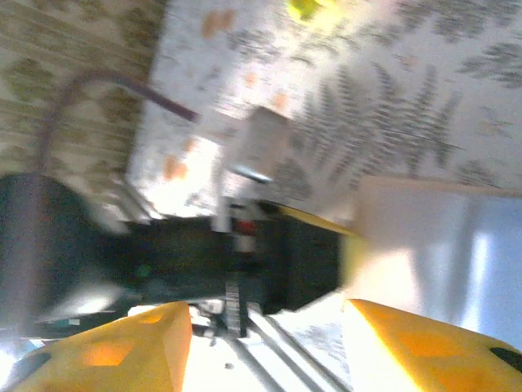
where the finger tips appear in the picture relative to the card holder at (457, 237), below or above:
below
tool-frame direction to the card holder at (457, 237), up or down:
down
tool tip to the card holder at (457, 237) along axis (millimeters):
96
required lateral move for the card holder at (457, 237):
right
